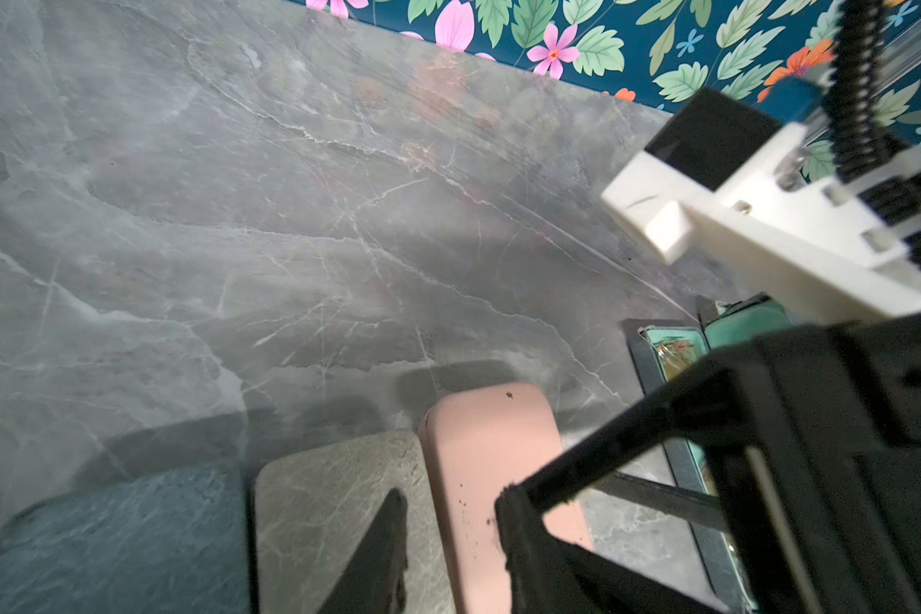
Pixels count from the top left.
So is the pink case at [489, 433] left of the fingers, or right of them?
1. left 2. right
2.
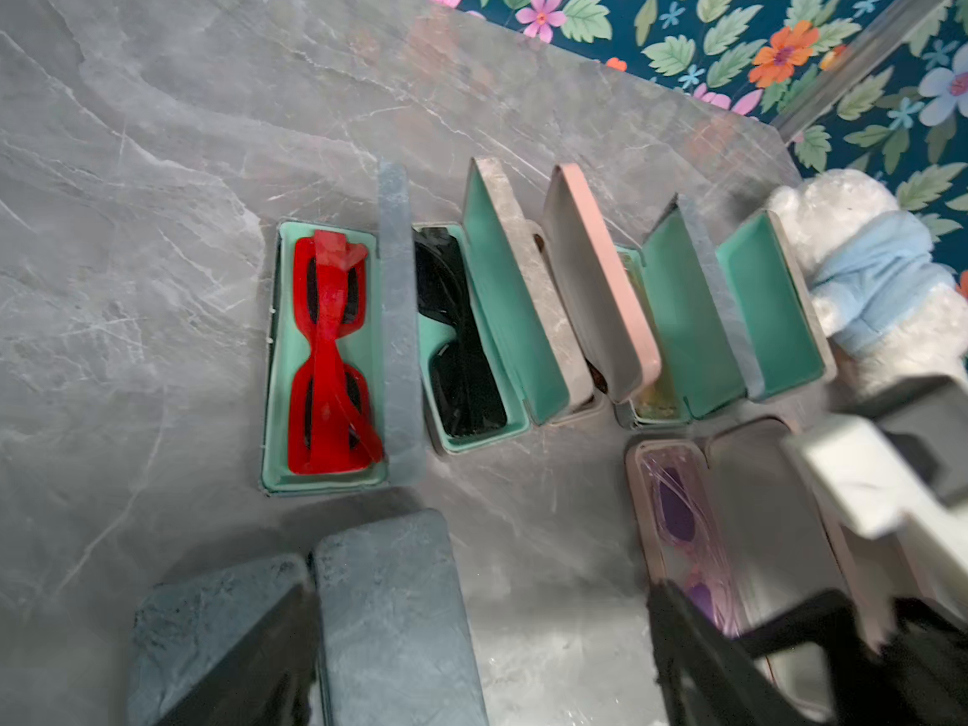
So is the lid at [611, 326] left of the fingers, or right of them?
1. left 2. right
2.
